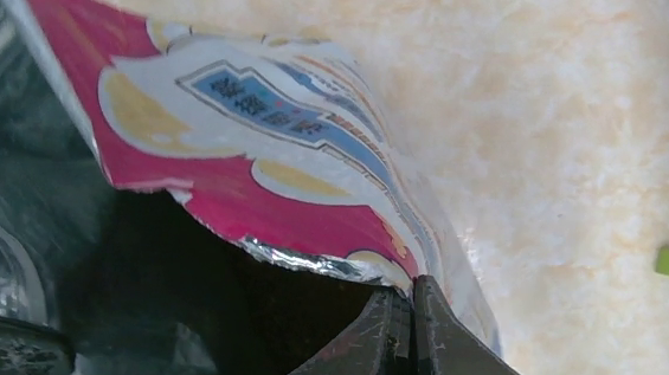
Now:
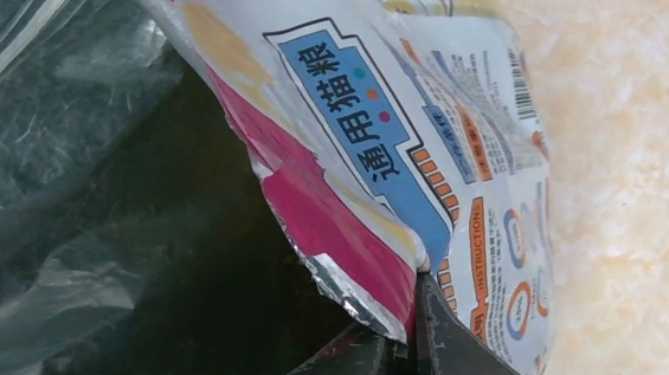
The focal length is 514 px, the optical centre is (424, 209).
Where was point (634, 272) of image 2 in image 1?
[577, 280]
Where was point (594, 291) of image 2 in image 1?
[540, 301]
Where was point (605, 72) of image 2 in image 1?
[527, 95]
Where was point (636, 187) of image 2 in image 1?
[570, 198]
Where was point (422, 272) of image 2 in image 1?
moved
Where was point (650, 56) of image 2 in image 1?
[569, 76]
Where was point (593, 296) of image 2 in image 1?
[540, 305]
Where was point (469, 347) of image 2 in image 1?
on the gripper
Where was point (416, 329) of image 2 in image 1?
on the gripper
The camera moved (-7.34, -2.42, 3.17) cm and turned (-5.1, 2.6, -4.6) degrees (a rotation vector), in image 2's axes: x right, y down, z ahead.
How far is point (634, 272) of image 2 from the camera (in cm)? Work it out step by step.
Match in image 1: (577, 280)
Lens distortion: small
With the camera's turn undone = (577, 280) rotated by (5.1, -2.6, 4.6) degrees = (546, 244)
Parallax in x = 546 - 634 = -88 px
Pixels from centre = 546 - 424 = 122 px
Depth = (focal length * move right - pixels from centre * move ahead) / parallax = (514 * (-7.34) - 122 * 3.17) / (-88) = (-3772.76 - 386.74) / (-88) = -4159.5 / (-88) = 47.3 cm
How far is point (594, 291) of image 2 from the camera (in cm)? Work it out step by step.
Match in image 1: (540, 301)
Lens distortion: small
With the camera's turn undone = (540, 301) rotated by (5.1, -2.6, 4.6) degrees = (509, 262)
Parallax in x = 509 - 594 = -85 px
Pixels from centre = 509 - 424 = 85 px
Depth = (focal length * move right - pixels from centre * move ahead) / parallax = (514 * (-7.34) - 85 * 3.17) / (-85) = (-3772.76 - 269.45) / (-85) = -4042.21 / (-85) = 47.6 cm
